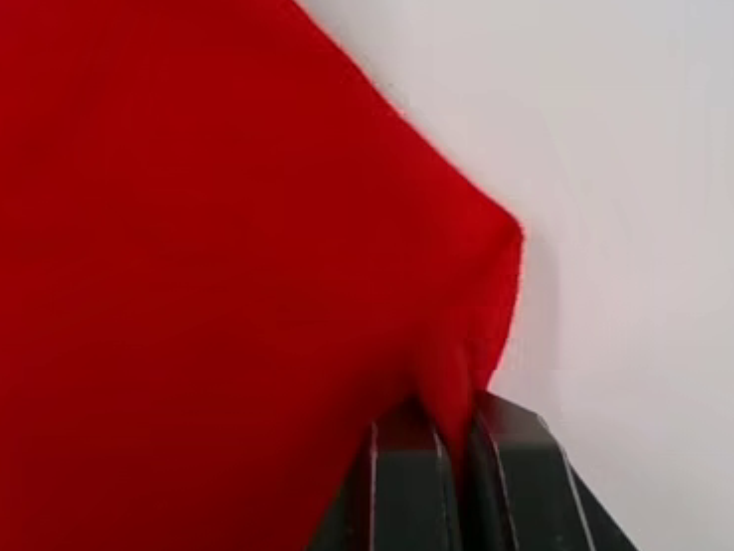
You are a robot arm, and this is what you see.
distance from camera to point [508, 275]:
0.104m
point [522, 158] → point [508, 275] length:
0.021m
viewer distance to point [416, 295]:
0.100m
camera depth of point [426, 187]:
0.106m
